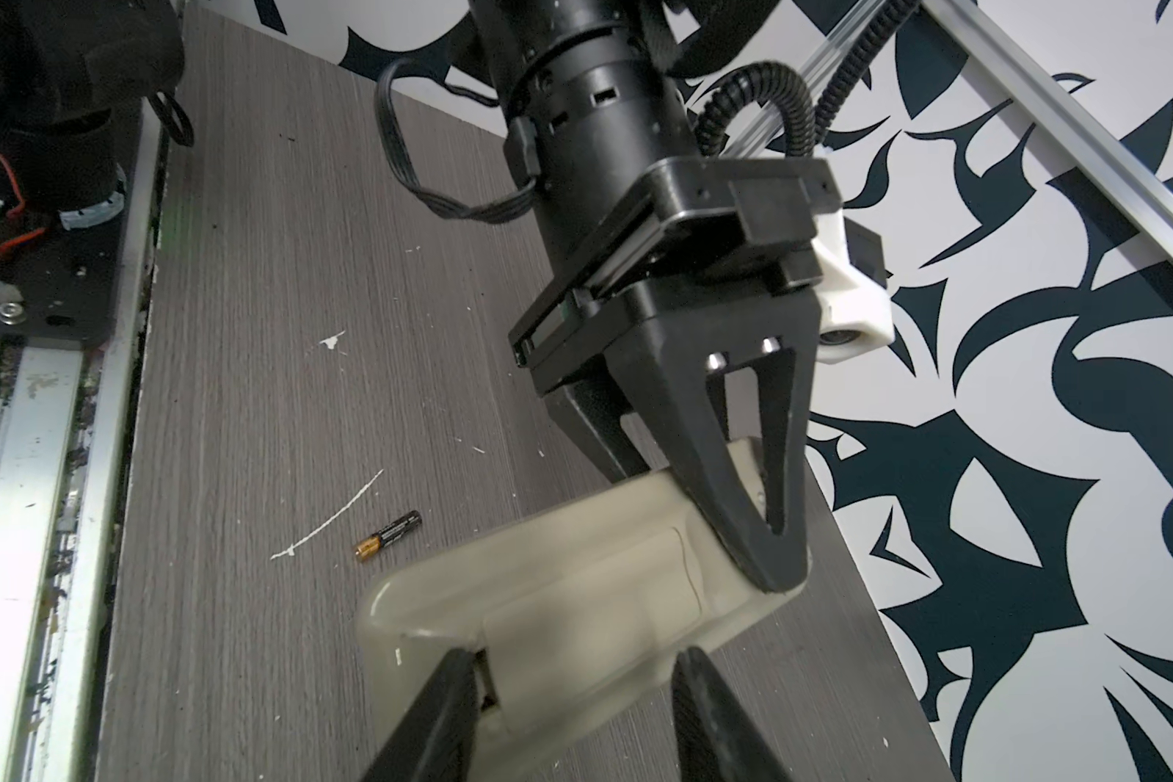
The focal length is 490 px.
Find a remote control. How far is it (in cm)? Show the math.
Location: (575, 578)
Edges: (499, 530), (621, 711)
Apparent size = sqrt((621 - 499)^2 + (711 - 530)^2) = 218 px
Physical size: about 4.9 cm
Distance from the camera = focal length * physical size / apparent size = 490 * 4.9 / 218 = 11.0 cm
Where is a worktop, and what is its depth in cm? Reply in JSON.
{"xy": [271, 324], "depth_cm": 33.8}
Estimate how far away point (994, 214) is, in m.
0.574
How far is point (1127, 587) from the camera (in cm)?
48.4
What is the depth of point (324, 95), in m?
0.476
